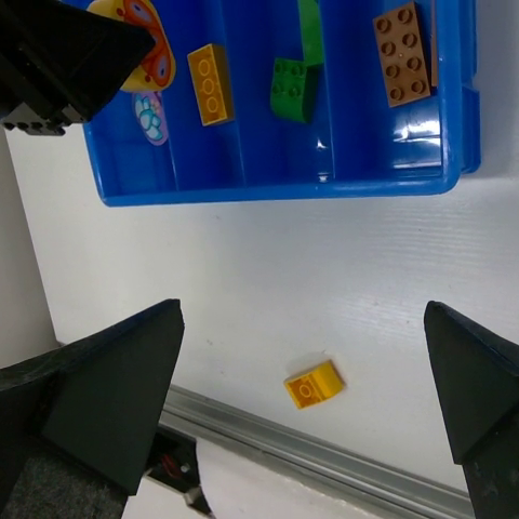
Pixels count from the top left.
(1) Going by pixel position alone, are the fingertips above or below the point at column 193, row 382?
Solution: above
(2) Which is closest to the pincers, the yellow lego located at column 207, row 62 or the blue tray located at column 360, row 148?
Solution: the blue tray
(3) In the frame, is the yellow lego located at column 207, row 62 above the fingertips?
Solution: yes
